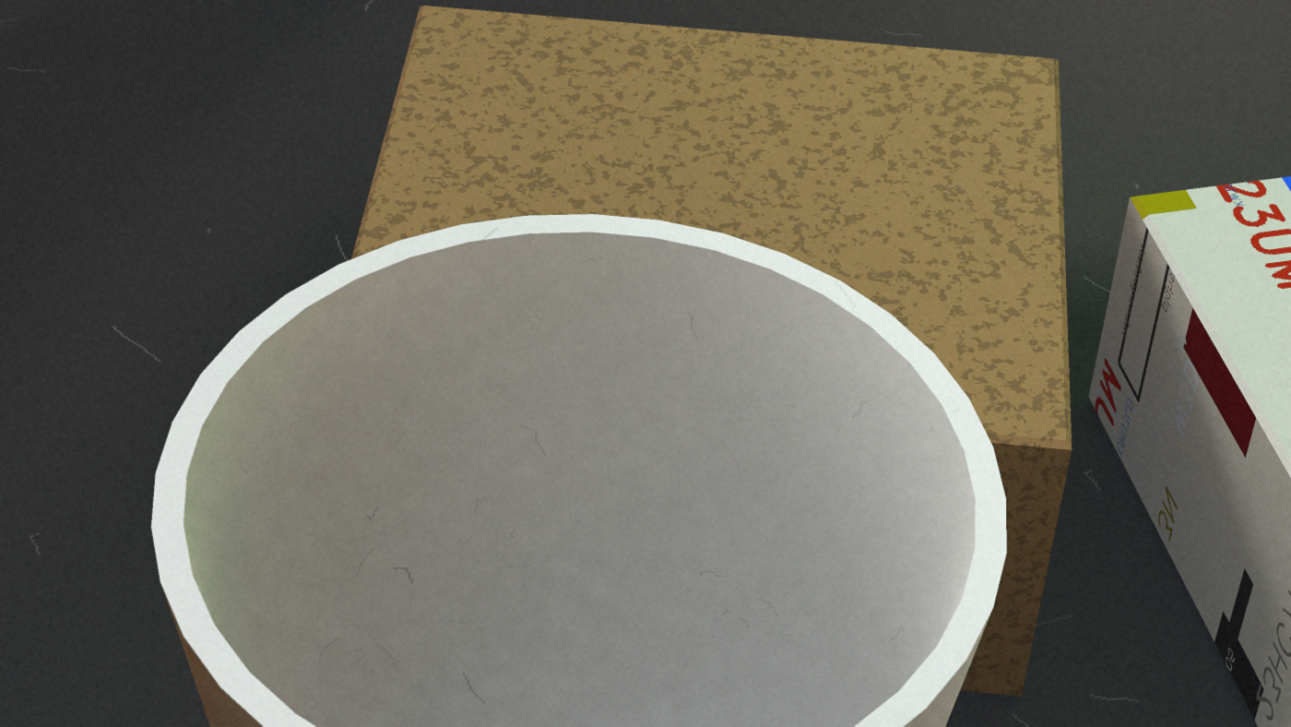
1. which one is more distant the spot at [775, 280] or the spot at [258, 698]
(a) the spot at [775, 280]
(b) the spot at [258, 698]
a
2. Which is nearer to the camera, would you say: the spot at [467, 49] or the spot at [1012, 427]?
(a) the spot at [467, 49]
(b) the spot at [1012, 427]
b
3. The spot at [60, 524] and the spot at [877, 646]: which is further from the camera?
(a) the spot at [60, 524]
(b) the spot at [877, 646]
a
